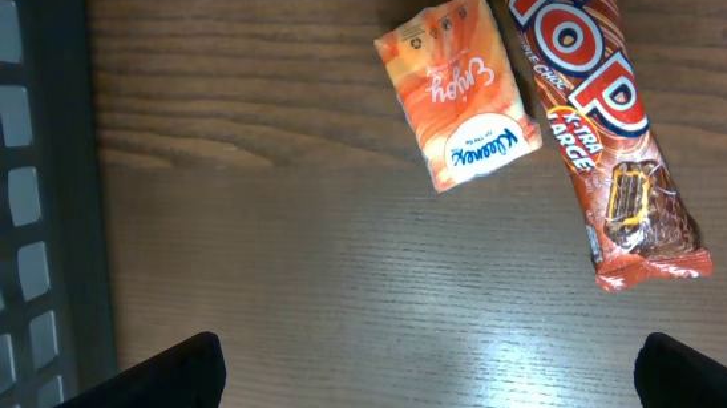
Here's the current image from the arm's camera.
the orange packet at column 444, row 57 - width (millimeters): 47
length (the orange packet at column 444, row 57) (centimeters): 7
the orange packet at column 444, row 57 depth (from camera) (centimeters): 18
